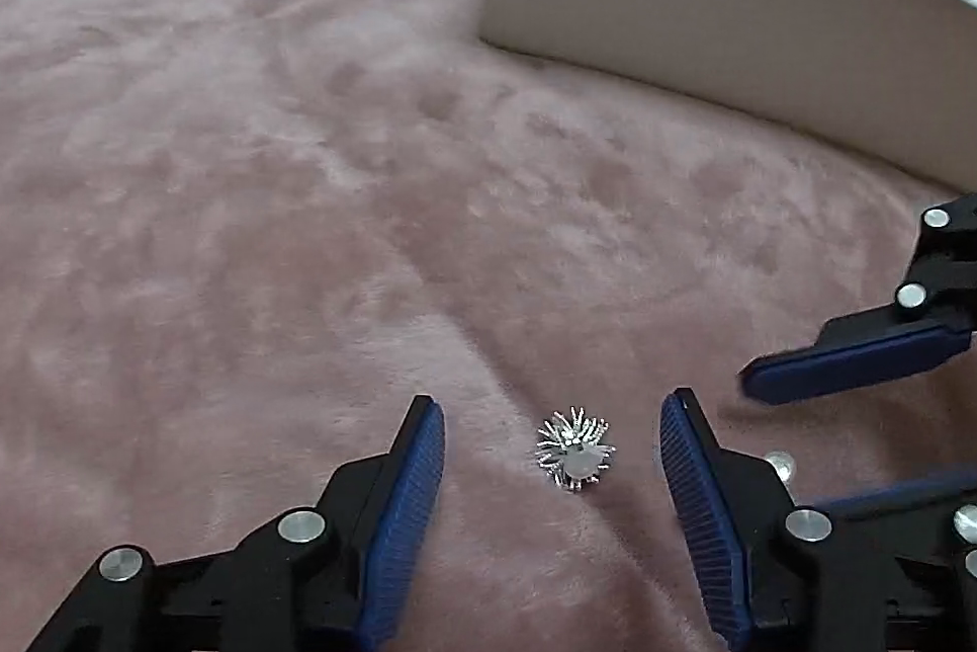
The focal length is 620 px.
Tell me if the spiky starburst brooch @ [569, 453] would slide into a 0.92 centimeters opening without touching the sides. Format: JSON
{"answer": false}
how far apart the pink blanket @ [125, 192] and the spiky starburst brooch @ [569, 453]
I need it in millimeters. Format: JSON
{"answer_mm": 154}
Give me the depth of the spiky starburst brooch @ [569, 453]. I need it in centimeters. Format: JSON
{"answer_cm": 15.0}
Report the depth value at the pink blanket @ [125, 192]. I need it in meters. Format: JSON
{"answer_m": 0.161}
